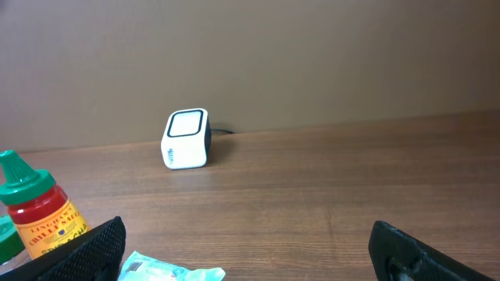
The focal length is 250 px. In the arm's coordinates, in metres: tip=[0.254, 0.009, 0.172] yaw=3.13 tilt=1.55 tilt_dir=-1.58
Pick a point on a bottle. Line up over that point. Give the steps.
Bottle: pixel (49, 222)
Going straight down, the gripper lands: below the image
Gap right in the image ≈ -0.195 m
Gap up in the image ≈ 0.107 m
Image right, in the arm's axes = (cos(yaw), sin(yaw)) = (cos(3.13), sin(3.13)) = (-1.000, 0.012)
Image up, in the arm's axes = (-sin(yaw), cos(yaw)) = (-0.012, -1.000)
Move = gap right * image right + gap up * image up = -0.195 * (-1.000, 0.012) + 0.107 * (-0.012, -1.000) = (0.194, -0.109) m
Target = tip + move = (0.254, 0.009) + (0.194, -0.109) = (0.448, -0.100) m
Length of the move = sqrt(0.194^2 + (-0.109)^2) = 0.223 m
Already lined up (within 0.02 m)? 0.223 >= 0.02, so no
